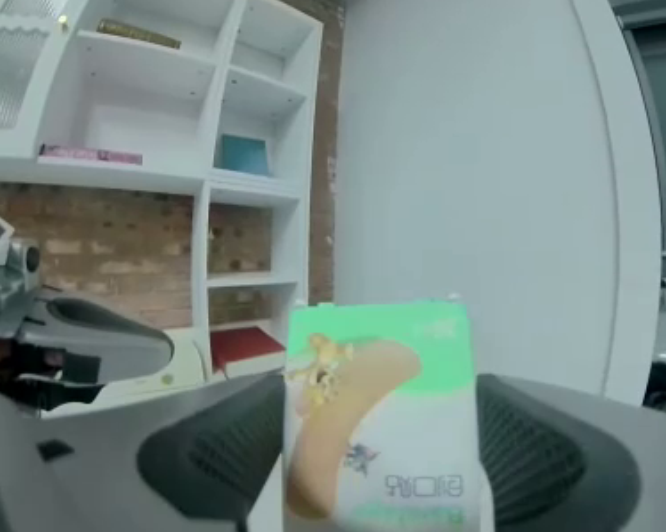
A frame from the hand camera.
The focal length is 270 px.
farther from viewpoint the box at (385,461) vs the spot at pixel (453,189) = spot at pixel (453,189)
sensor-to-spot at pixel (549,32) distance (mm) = 424
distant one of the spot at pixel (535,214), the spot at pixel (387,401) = spot at pixel (535,214)
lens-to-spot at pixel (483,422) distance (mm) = 77
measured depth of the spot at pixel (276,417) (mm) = 93
